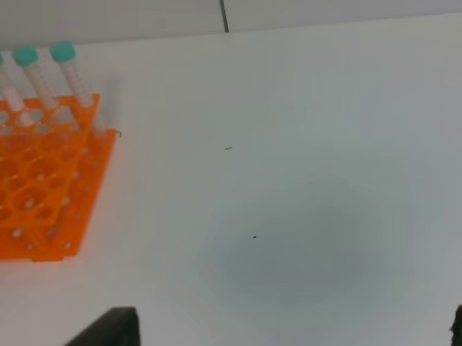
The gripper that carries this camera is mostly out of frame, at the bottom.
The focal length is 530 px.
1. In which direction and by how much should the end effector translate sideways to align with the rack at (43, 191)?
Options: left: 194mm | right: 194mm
left: 194mm
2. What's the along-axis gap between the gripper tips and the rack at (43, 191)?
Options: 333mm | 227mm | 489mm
333mm
